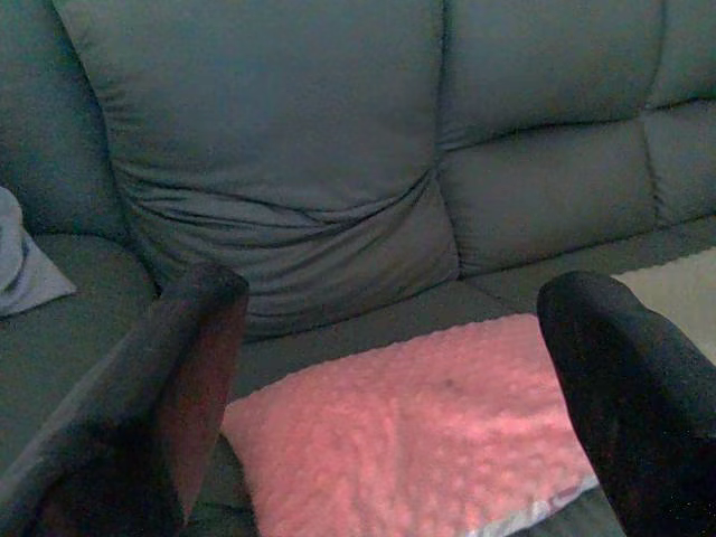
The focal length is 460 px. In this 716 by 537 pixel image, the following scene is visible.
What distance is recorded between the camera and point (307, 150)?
1.857 ft

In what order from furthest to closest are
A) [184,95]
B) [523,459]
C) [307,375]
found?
[184,95]
[307,375]
[523,459]

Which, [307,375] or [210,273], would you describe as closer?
[210,273]

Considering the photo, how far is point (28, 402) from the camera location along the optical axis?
1.114 ft

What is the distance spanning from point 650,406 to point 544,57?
0.796 m

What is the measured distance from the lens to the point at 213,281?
87mm

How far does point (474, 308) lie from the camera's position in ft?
2.224

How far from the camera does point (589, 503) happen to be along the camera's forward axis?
1.242 feet

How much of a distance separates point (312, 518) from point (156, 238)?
390 mm

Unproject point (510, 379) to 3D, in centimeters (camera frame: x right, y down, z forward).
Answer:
(13.7, 10.3, 41.8)

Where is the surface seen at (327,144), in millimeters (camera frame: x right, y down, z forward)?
(-44, -155, 577)

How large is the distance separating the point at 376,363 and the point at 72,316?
0.966ft

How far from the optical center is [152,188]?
0.543 m

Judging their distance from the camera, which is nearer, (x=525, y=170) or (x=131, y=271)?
(x=131, y=271)

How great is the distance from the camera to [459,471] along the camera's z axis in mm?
350

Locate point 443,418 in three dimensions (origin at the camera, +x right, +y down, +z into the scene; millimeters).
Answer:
(68, 125, 377)

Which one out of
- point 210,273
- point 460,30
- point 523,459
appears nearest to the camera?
point 210,273

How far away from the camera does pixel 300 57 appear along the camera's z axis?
53.7cm

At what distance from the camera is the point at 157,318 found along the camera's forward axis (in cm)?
7.4

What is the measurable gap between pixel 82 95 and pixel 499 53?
57.8 centimetres

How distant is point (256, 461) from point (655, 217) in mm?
896

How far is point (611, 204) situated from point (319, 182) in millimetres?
575

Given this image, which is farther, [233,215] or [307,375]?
[233,215]
